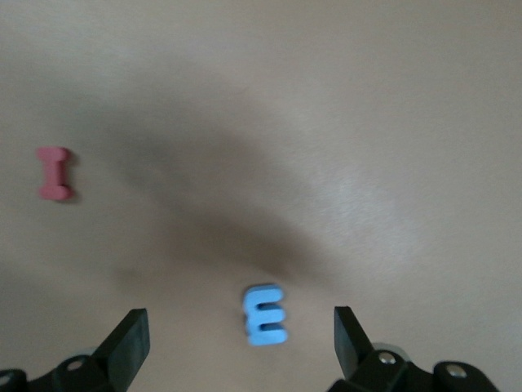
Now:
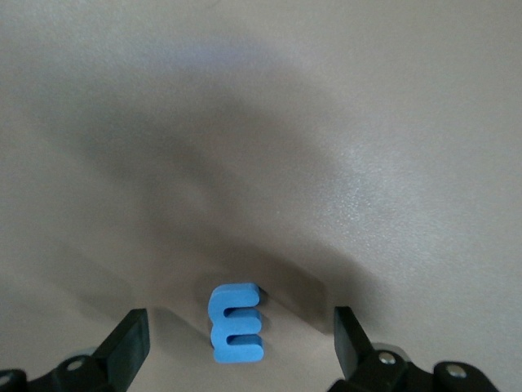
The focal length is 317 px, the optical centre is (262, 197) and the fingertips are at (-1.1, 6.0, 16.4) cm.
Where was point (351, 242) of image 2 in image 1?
[346, 250]
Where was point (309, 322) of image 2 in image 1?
[319, 312]
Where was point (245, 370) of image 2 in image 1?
[273, 349]
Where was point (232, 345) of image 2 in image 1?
[262, 331]
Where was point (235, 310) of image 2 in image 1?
[264, 305]
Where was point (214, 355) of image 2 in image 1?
[248, 340]
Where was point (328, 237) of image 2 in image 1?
[329, 248]
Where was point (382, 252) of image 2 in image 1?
[369, 257]
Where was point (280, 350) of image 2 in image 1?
[298, 334]
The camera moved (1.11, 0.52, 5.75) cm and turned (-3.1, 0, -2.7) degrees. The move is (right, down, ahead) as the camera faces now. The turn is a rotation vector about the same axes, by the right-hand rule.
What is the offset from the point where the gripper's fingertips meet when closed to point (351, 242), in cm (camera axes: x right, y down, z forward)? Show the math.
Same point in image 1: (346, 250)
Lens distortion: small
With the camera's turn undone = (346, 250) rotated by (3.1, 0, 2.7) degrees = (343, 236)
Shift in x = 343 - 351 = -8 px, too small to triangulate
Estimated depth: about 14.4 cm
Right of the camera = (x - centre x) * depth / focal length = (351 - 262) * 14.4 / 317 = 4.0 cm
Down from the camera = (y - centre y) * depth / focal length = (242 - 197) * 14.4 / 317 = 2.0 cm
From the fingertips = (right, down, depth) - fingertips = (4.0, 2.0, 14.4) - (-1.1, 6.0, 16.4) = (5.1, -4.0, -2.0) cm
Between the fingers? no
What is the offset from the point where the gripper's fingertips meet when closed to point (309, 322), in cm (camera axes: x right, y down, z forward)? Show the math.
Same point in image 1: (319, 312)
Lens distortion: small
With the camera's turn undone = (319, 312) rotated by (3.1, 0, 2.7) degrees = (313, 295)
Shift in y = 295 - 322 = -27 px
Pixels from centre = 295 - 197 = 98 px
Depth = (focal length * move down - pixels from centre * move ahead) / shift = (317 * 0.52 - 98 * 5.75) / (-27) = (164.84 - 563.5) / (-27) = -398.66 / (-27) = 14.8 cm
Right of the camera = (x - centre x) * depth / focal length = (309 - 262) * 14.8 / 317 = 2.2 cm
Down from the camera = (y - centre y) * depth / focal length = (322 - 197) * 14.8 / 317 = 5.8 cm
From the fingertips = (right, down, depth) - fingertips = (2.2, 5.8, 14.8) - (-1.1, 6.0, 16.4) = (3.3, -0.2, -1.6) cm
Between the fingers? maybe
